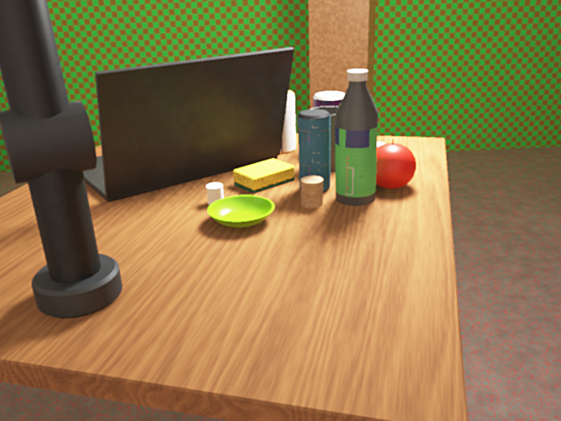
- Verify: the cylinder at [312, 191] has smaller depth from the camera than the point at [287, 151]. Reply YES or NO.
= YES
- What is the distance between the camera and the laptop at [188, 120]? Give it in cm. Leave out the unit.
= 91.3
- Report the depth value at the can at [315, 146]. Give it in cm. Leave out the unit.
= 87.2
- how far is it the can at [315, 146] to the sponge at [263, 175]
Give it in cm. Leave out the unit.
= 10.9
- From this vantage point, how far off is the point at [228, 171]? Give it in cm. Leave out the unit.
= 103.0
- How far does the camera sit from the sponge at [263, 175]? Give it in cm. Leave out the unit.
= 92.3
- what is distance of the point at [214, 143] to the camera
Give it in cm. Leave out the unit.
= 97.3
- 36 centimeters: is the point at [321, 130] farther than that from the camera? Reply YES or NO.
= YES
